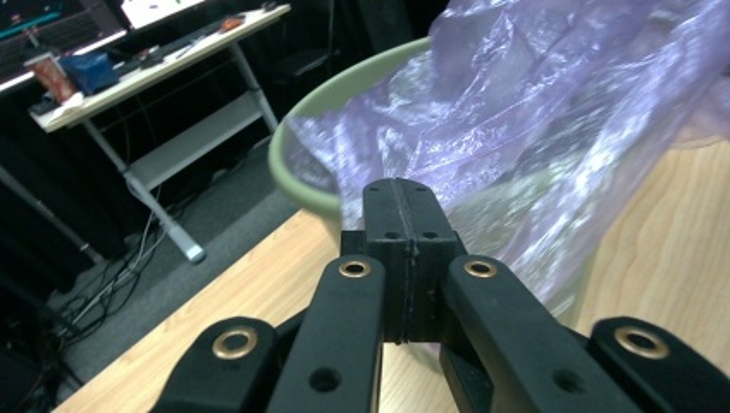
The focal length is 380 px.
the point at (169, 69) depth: 1.31 metres
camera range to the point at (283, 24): 2.11 metres
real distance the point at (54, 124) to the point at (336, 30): 1.33 metres
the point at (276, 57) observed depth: 2.14 metres
